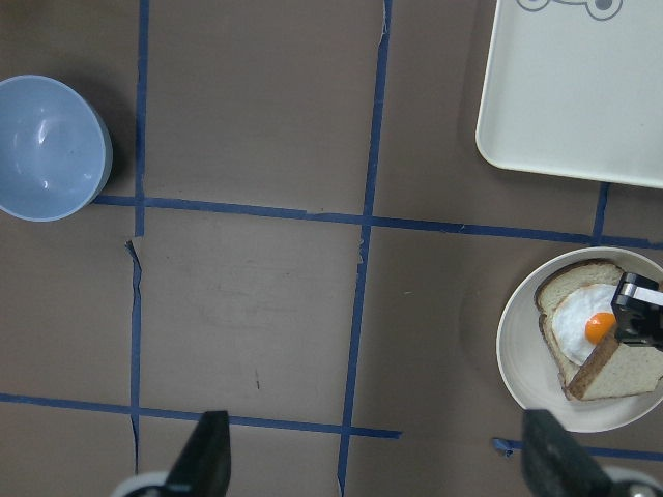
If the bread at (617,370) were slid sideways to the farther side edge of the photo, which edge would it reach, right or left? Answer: Left
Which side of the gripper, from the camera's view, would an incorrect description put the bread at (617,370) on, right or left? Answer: Left
